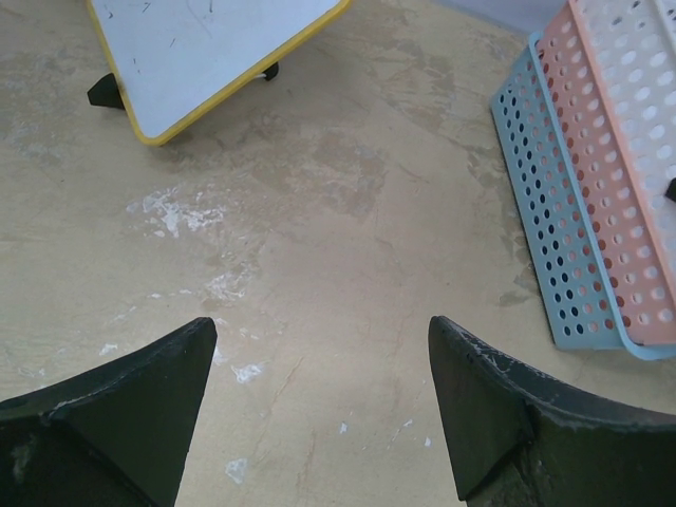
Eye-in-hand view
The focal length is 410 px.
Q: How much approach distance remains between the fingertips and the blue perforated plastic basket at (583, 312)? Report lengths in mm.
A: 110 mm.
Q: What's the approach distance from the fingertips to the pink basket at (644, 295)? Report lengths in mm.
A: 86 mm.
Q: In the photo, does the blue perforated plastic basket at (583, 312) appear to the left of the hand? (yes/no)
A: No.
Q: hmm, the pink basket at (644, 295)... left of my hand or right?
A: Right.
